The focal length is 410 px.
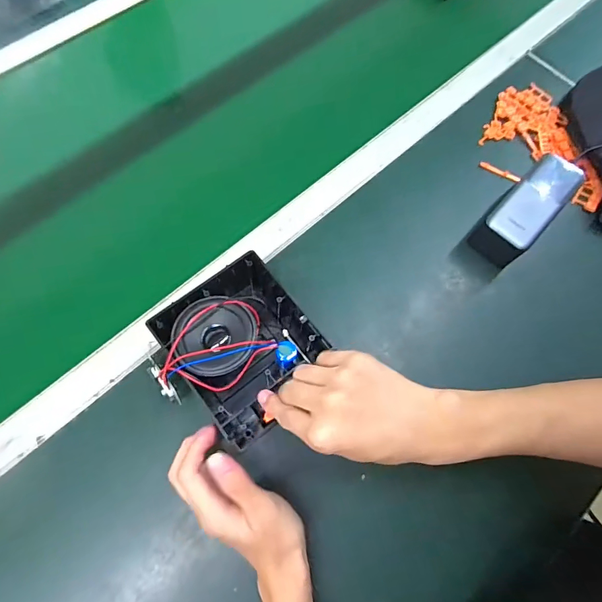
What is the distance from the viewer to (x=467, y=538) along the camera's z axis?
406mm

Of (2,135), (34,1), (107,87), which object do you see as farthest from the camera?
(107,87)

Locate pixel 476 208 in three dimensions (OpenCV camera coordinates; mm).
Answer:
(210, -111, 494)

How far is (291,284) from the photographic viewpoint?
0.455 m

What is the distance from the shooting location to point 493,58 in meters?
0.585

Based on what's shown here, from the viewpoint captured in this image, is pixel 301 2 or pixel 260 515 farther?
pixel 301 2

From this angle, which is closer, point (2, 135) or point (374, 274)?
point (374, 274)

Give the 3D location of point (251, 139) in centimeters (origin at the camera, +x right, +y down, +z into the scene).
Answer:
(-8.7, -28.3, 71.3)

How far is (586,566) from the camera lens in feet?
1.150

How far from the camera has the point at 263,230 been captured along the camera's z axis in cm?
48.3

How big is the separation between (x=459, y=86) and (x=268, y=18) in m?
0.422

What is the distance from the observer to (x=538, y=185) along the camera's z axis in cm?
45.0

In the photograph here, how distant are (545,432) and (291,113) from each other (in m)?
0.635

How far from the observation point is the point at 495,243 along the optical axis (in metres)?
0.446

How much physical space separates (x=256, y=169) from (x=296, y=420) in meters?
0.560

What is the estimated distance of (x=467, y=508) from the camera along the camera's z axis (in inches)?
16.23

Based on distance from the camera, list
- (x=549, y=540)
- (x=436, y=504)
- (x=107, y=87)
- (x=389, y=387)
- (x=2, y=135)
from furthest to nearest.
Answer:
(x=107, y=87) → (x=2, y=135) → (x=436, y=504) → (x=549, y=540) → (x=389, y=387)

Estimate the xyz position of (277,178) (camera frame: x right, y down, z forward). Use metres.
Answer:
(-0.043, -0.226, 0.753)

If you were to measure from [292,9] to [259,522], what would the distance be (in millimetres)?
849

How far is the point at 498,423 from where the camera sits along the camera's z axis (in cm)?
29.9

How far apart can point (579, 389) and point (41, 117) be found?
2.756 ft

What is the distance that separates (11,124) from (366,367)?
2.331ft

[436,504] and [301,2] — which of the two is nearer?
[436,504]
